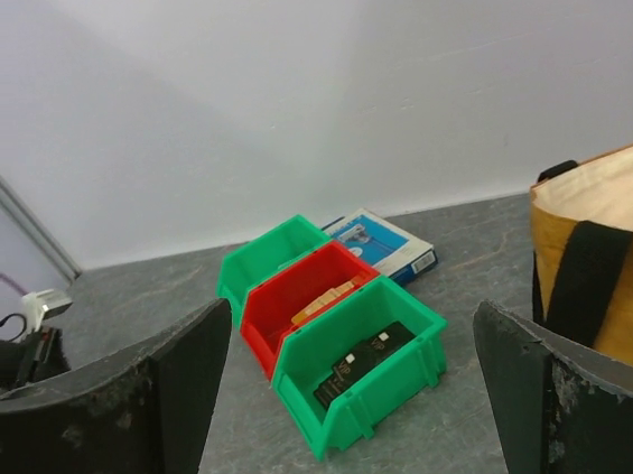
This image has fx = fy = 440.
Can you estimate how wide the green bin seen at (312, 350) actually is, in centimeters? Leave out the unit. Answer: 13.0
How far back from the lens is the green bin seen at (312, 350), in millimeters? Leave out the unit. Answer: 510
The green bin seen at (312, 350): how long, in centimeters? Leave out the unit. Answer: 18.7
